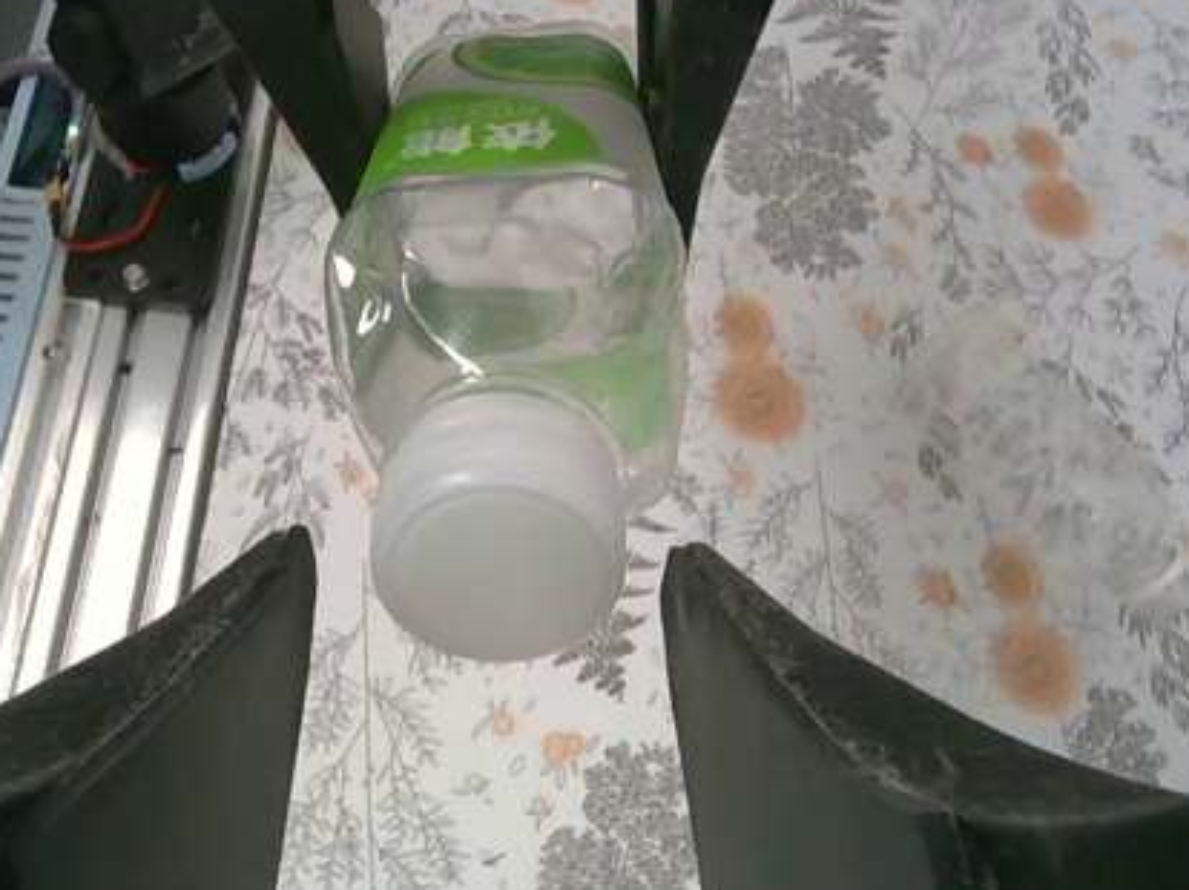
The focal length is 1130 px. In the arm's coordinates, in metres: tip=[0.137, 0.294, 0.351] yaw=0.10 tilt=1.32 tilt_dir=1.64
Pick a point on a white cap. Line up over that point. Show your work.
White cap: at (504, 503)
Going straight down, the gripper lands at: (486, 565)
Error right in the image: about 0.000 m
Error up in the image: about 0.001 m
Image right, in the arm's axes = (cos(yaw), sin(yaw)) = (cos(0.10), sin(0.10)) = (0.995, 0.100)
Image up, in the arm's axes = (-sin(yaw), cos(yaw)) = (-0.100, 0.995)
Move = error right * image right + error up * image up = 0.000 * (0.995, 0.100) + 0.001 * (-0.100, 0.995) = (0.000, 0.001) m
Goal = tip + move = (0.137, 0.294) + (0.000, 0.001) = (0.137, 0.295) m
Length of the move = sqrt(0.000^2 + 0.001^2) = 0.001 m
Lined up before the move (within 0.02 m)? 0.001 < 0.02, so yes
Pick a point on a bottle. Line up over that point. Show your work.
Bottle: at (509, 251)
Going straight down, the gripper lands at: (486, 565)
Error right in the image: about 0.003 m
Error up in the image: about 0.048 m
Image right, in the arm's axes = (cos(yaw), sin(yaw)) = (cos(0.10), sin(0.10)) = (0.995, 0.100)
Image up, in the arm's axes = (-sin(yaw), cos(yaw)) = (-0.100, 0.995)
Move = error right * image right + error up * image up = 0.003 * (0.995, 0.100) + 0.048 * (-0.100, 0.995) = (-0.002, 0.048) m
Goal = tip + move = (0.137, 0.294) + (-0.002, 0.048) = (0.135, 0.342) m
Length of the move = sqrt((-0.002)^2 + 0.048^2) = 0.048 m
Lined up before the move (within 0.02 m)? 0.048 >= 0.02, so no
